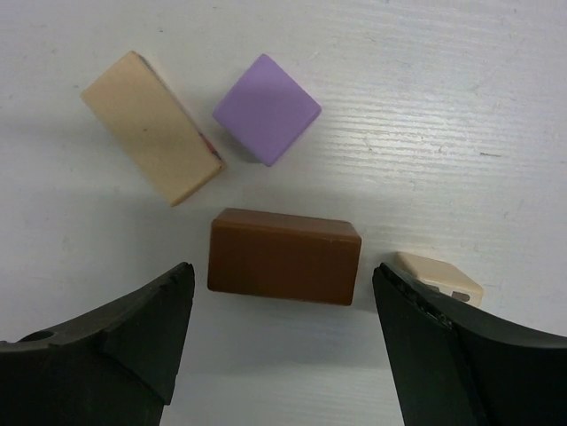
To get to the purple block at <267, 108>, must the long light tan block at <151, 127> move right or left in the picture?
Answer: right
Moving the purple block at <267, 108> toward the small pale tan block at <434, 274>: is that a move to the left or to the right in this view?
Answer: right
The long light tan block at <151, 127>: which way does the dark brown block at <283, 256> have to move to get there, right or left?
Answer: left
In terms of width, is the purple block at <267, 108> smaller than 50 mm?
Answer: yes
Regarding the picture, is the long light tan block at <151, 127> down or up from the small pale tan block at <434, 274>?
Answer: up
If the robot picked up the small pale tan block at <434, 274>, which way would it have to carry it in the image to reach the purple block at <267, 108>, down or up?
Answer: up
Should the dark brown block at <283, 256> go down or up in the frame in order to reach the purple block at <267, 108>?
Answer: up
